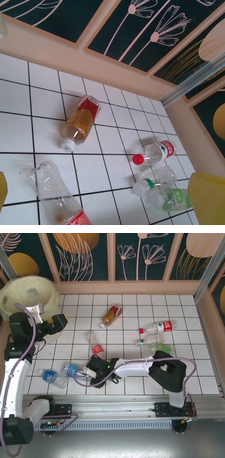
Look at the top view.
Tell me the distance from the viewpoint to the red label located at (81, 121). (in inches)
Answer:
Around 18.4 in
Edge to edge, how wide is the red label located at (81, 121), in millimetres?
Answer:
Around 59 mm
